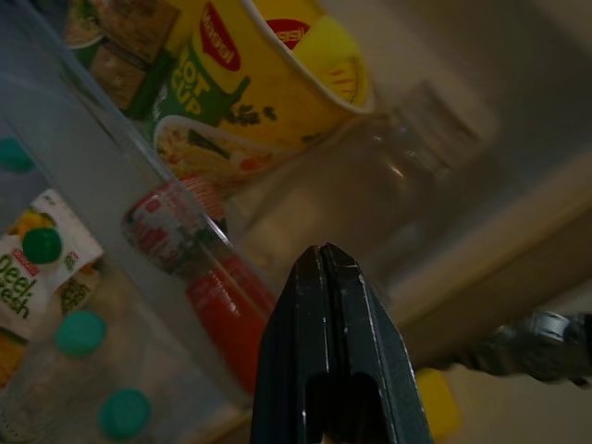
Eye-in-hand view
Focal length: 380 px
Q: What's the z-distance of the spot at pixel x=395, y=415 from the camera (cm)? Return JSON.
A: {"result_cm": 6.0}
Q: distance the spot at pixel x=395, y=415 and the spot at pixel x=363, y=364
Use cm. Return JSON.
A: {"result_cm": 0.9}
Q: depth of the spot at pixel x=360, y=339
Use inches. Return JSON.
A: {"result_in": 2.7}
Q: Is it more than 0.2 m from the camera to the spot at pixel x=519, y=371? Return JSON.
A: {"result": true}
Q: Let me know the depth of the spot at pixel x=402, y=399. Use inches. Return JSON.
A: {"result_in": 2.5}
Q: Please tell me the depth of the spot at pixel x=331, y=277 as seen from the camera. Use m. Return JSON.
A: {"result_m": 0.083}
